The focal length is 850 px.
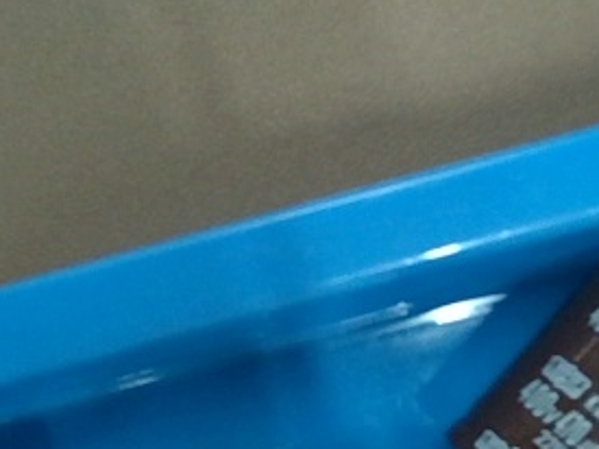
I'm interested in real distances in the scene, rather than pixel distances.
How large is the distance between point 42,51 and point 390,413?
9.0 centimetres

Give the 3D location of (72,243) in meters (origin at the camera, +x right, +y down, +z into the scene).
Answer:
(-0.041, 0.004, 0.156)

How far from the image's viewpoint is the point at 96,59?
0.511 ft

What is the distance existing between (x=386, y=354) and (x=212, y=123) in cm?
5.2

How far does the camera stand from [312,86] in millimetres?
156

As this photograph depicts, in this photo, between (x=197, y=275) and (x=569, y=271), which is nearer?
(x=197, y=275)

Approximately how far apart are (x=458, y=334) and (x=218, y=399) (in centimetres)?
4.6

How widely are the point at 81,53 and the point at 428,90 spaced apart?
0.062 m

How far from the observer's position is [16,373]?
4.94 inches

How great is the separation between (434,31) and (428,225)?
0.151 ft

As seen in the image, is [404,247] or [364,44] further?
[364,44]

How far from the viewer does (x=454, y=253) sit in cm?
12.6

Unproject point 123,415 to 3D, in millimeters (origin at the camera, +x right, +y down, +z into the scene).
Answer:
(-32, 35, 153)

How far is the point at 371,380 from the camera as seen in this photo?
153 mm

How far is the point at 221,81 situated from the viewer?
0.156 meters

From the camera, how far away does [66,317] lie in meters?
0.125

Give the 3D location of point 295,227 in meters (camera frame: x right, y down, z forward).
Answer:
(-0.001, 0.001, 0.125)

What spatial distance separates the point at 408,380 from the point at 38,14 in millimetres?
92

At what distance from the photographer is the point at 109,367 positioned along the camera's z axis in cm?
13.1

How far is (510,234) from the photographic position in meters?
0.126
